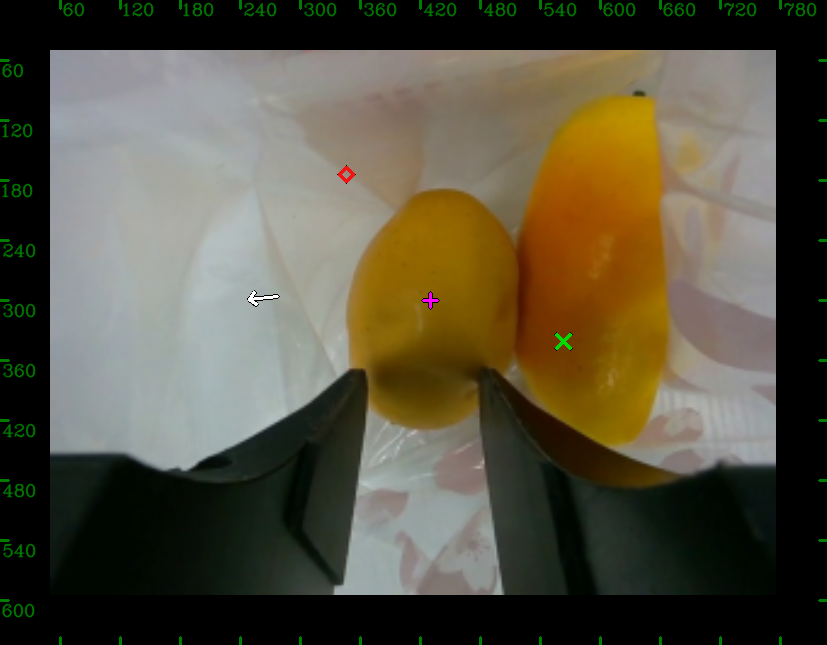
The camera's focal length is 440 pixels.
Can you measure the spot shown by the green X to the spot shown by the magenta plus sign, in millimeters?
48 mm.

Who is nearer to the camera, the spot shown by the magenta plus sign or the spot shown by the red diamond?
The spot shown by the magenta plus sign.

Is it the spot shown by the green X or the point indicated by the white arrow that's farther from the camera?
The point indicated by the white arrow.

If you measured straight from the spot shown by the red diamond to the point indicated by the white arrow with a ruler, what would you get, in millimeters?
81 mm.

